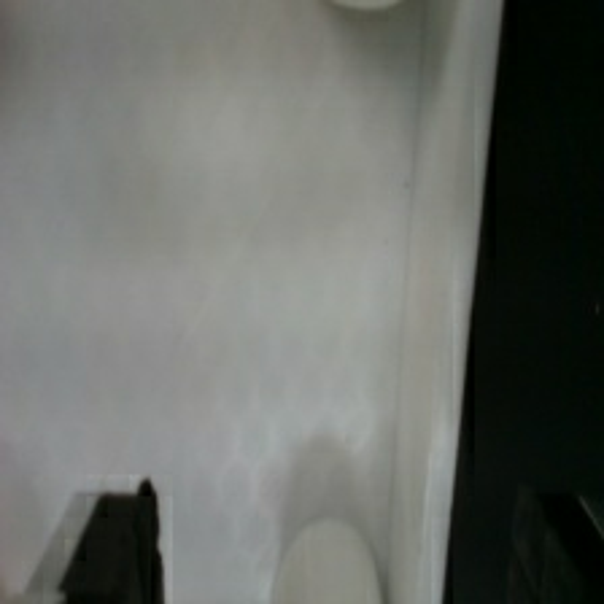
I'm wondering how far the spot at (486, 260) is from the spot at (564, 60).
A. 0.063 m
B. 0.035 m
B
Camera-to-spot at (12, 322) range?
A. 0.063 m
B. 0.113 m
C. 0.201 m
B
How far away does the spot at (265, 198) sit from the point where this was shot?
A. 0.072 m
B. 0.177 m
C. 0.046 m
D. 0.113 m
D
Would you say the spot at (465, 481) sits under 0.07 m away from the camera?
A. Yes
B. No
B
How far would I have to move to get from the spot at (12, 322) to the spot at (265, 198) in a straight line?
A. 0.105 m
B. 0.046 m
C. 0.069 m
C
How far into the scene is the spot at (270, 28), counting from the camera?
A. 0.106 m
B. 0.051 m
A
